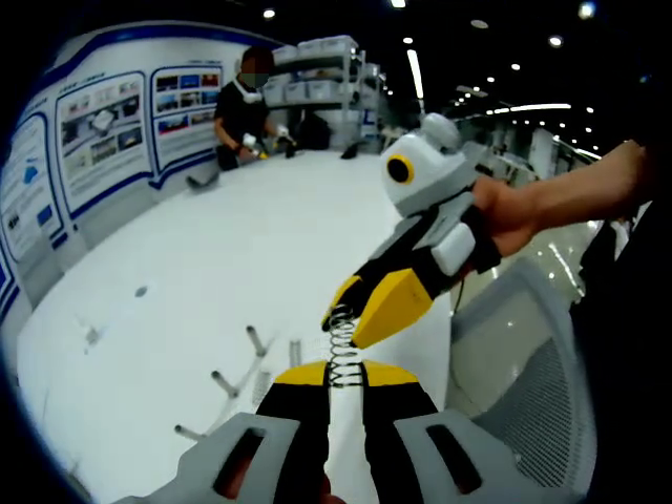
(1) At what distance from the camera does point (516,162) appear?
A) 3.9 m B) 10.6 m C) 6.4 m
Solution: A
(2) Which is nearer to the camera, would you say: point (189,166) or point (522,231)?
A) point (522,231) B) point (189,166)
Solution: A
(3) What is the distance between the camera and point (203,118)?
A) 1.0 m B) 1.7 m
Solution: B
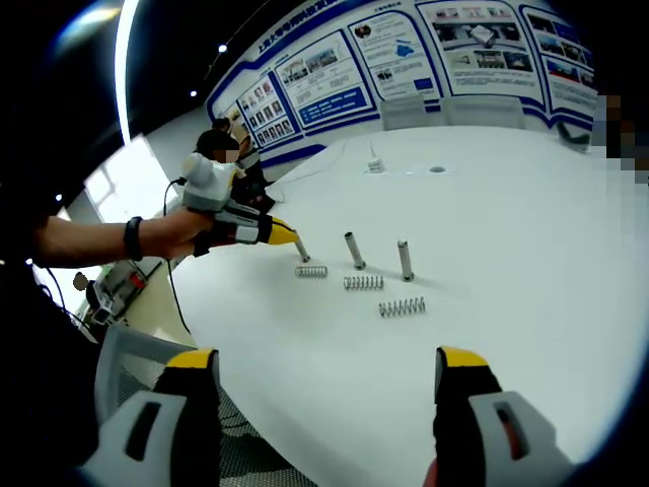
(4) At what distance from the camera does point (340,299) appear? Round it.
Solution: 0.3 m.
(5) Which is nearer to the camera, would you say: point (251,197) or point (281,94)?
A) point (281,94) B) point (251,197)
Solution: B
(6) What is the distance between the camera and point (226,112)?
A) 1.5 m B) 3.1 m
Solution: B
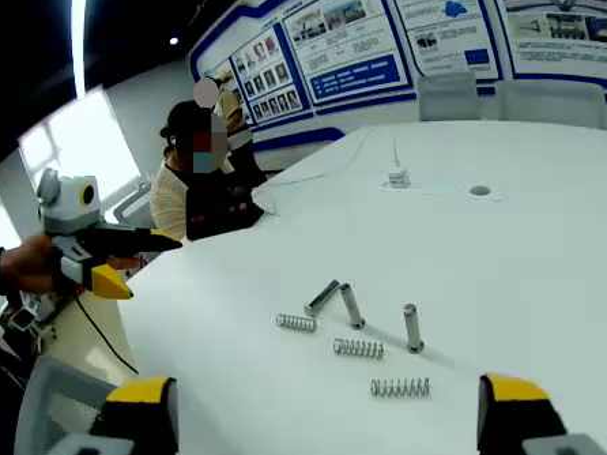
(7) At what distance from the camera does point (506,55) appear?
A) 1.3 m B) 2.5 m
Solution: A
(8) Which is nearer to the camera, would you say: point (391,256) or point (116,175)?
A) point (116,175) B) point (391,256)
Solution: B
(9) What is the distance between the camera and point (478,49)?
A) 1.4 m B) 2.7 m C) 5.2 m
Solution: A
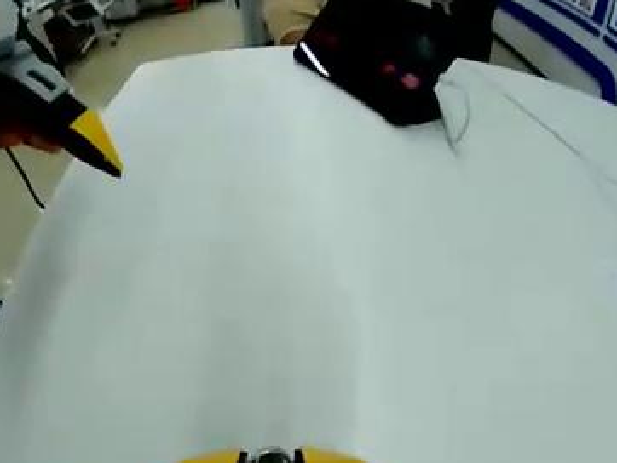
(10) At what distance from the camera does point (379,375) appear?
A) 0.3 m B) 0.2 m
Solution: B
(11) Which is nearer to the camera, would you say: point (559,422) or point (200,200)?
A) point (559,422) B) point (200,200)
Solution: A
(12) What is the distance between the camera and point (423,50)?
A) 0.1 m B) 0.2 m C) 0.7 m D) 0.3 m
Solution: D
